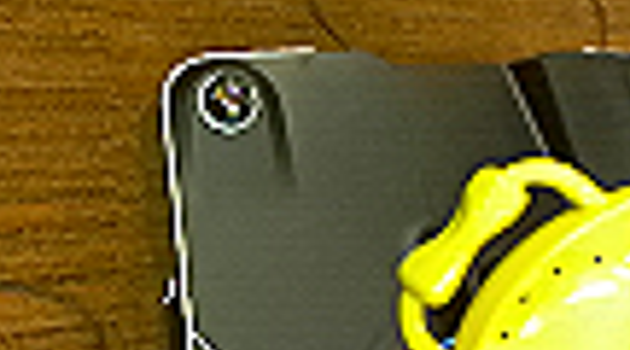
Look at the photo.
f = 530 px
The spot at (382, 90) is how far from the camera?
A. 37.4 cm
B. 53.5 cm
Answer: B
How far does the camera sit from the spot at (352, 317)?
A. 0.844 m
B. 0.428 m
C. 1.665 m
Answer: B
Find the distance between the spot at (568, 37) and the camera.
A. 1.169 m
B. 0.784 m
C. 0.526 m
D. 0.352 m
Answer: B
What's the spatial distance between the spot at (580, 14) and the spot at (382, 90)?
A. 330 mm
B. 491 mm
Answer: B
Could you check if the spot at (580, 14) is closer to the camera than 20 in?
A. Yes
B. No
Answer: B
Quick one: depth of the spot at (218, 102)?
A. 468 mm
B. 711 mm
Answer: A
